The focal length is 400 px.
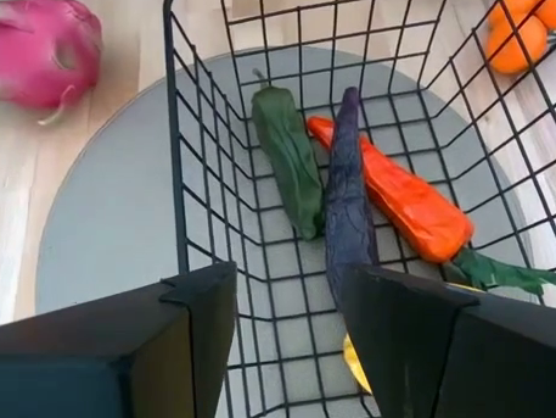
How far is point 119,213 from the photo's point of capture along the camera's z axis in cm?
33.7

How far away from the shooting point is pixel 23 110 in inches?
15.46

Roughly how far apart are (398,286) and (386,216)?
0.794 ft

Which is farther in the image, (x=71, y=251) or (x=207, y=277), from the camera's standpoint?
(x=71, y=251)

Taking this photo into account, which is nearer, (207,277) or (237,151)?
(207,277)

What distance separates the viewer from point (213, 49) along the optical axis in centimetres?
40.9

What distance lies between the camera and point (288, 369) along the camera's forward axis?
28.7 centimetres

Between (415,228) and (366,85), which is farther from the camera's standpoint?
(366,85)

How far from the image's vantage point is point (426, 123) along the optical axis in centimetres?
35.4

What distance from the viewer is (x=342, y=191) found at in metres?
0.281

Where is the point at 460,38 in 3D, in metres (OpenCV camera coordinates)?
(0.177, -0.166, 0.393)

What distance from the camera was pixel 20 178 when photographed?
1.184 feet

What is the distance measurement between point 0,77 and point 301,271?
0.980 feet

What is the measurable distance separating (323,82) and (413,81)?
83 millimetres

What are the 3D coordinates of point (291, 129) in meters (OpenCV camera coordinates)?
(0.010, -0.063, 0.317)

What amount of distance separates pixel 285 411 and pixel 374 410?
0.202ft

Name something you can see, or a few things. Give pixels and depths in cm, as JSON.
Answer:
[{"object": "orange carrot", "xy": [411, 200], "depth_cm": 28.4}, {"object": "purple eggplant", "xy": [347, 200], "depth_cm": 27.8}, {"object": "long green vegetable", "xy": [287, 156], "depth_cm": 31.2}]

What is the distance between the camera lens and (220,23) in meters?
0.421
